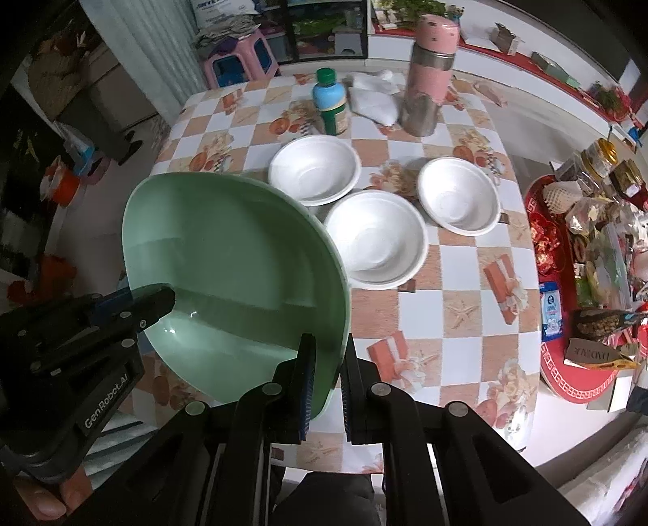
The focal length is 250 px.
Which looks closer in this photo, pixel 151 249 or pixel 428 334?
pixel 151 249

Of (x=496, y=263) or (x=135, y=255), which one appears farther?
(x=496, y=263)

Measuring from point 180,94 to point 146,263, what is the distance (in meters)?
1.336

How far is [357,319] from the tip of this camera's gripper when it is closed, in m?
0.196

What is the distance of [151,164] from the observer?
1.194 meters

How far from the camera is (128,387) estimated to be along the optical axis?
7.0 centimetres

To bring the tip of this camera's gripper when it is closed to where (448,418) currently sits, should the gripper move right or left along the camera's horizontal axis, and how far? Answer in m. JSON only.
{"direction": "right", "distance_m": 0.036}

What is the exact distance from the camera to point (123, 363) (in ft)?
0.243

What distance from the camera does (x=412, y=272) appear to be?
0.912 feet

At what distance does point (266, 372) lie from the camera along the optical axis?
15.6 cm

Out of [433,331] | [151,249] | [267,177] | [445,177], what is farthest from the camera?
[267,177]

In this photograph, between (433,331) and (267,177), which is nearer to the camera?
(433,331)

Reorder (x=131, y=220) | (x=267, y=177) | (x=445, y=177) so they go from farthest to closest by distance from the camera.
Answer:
(x=267, y=177) > (x=445, y=177) > (x=131, y=220)

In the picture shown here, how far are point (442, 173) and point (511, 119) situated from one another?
148.1 centimetres

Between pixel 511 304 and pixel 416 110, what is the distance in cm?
33.9

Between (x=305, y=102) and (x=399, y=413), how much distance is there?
0.545 meters

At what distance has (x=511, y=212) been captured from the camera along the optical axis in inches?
12.71

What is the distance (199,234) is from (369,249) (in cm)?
24.3

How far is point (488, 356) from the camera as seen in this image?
0.932 ft

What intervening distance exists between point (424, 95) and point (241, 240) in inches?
14.22

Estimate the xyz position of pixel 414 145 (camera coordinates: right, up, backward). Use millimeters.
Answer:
(153, 230, -376)

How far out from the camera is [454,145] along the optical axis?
0.368 metres

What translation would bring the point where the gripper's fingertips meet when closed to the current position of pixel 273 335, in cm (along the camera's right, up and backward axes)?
(-3.4, 0.0, -2.2)

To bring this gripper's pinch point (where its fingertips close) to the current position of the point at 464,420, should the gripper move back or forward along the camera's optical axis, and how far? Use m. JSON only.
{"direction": "back", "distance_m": 0.071}

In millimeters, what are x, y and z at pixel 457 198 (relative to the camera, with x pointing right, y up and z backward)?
(207, 124, -345)

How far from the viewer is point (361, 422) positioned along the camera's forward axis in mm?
67

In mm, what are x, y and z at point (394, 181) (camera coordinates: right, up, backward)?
(106, 150, -362)
